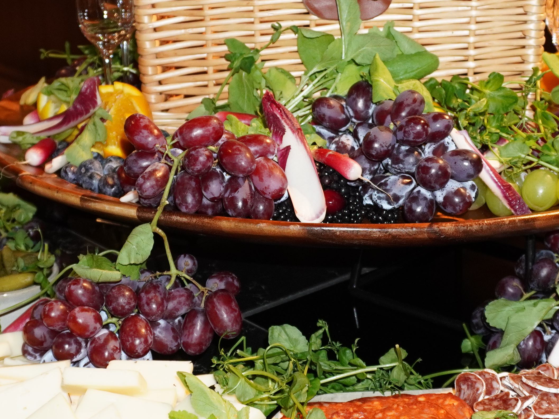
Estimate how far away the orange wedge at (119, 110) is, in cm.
87.8
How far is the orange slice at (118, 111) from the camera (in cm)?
87.8
